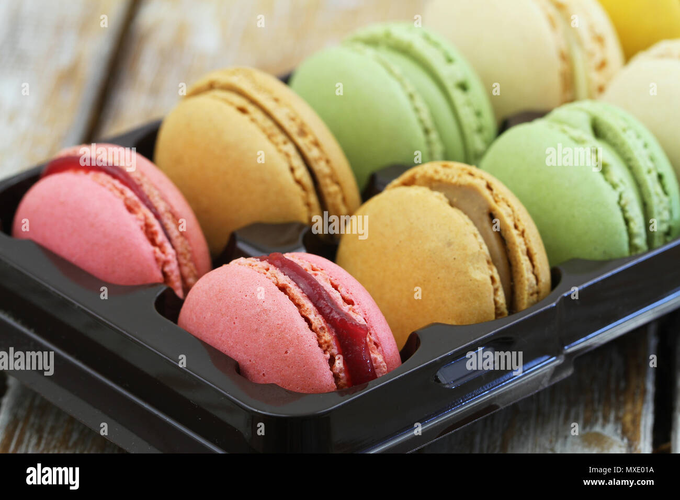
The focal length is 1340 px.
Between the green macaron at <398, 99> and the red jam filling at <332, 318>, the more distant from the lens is the green macaron.
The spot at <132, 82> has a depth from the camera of 390 mm.
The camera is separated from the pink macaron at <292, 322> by 228 mm.
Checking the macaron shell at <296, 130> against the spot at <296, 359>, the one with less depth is the spot at <296, 359>.
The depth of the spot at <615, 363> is 280 mm.
